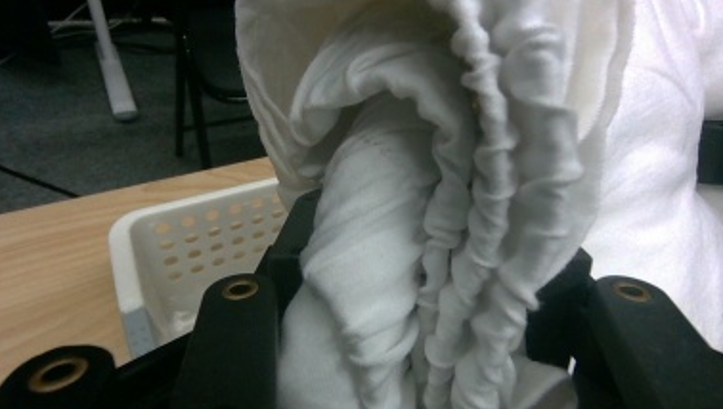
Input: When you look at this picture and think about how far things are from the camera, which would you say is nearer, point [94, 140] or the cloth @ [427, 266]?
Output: the cloth @ [427, 266]
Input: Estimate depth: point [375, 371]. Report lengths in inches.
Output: ~2.7 inches
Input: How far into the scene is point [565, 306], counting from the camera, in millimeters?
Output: ~72 millimeters
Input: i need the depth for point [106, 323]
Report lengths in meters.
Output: ~0.276 meters
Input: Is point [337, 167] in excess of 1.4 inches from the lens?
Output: yes
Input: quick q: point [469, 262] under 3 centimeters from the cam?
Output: no
